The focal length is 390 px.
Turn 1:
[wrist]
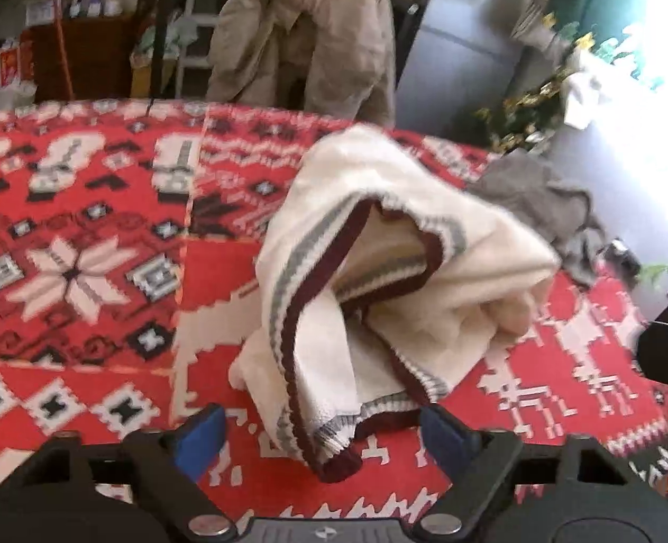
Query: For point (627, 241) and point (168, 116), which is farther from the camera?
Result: point (627, 241)
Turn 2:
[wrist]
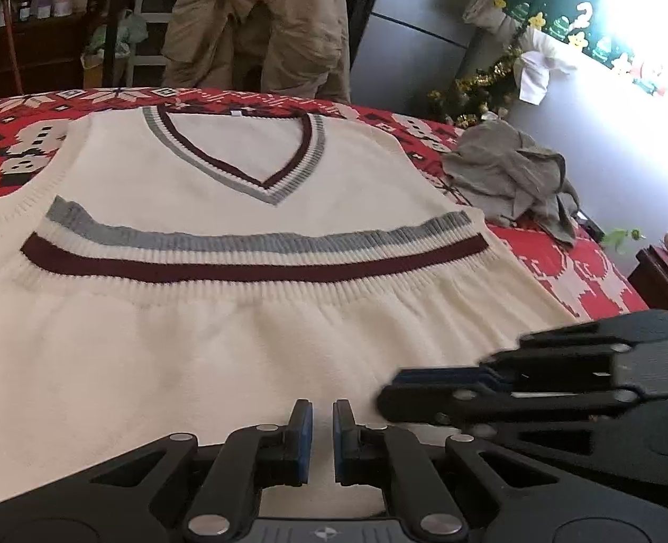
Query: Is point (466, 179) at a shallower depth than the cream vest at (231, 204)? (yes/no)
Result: No.
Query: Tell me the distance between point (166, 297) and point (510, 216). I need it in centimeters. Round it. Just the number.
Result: 37
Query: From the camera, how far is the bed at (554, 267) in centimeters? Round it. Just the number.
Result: 38
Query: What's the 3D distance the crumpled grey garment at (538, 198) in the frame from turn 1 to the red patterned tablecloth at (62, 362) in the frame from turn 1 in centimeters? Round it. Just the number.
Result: 49
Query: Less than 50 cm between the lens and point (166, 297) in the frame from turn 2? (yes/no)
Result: Yes.
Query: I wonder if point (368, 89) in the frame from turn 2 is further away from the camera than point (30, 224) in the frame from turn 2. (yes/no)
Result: Yes.
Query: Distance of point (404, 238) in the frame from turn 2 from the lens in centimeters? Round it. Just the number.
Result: 30
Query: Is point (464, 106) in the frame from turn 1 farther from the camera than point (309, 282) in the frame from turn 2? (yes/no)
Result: Yes.
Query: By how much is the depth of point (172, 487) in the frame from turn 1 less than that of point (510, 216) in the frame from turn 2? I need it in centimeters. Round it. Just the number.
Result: 35
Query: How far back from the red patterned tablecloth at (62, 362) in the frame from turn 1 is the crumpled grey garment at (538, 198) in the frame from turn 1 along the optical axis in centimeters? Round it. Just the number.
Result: 23
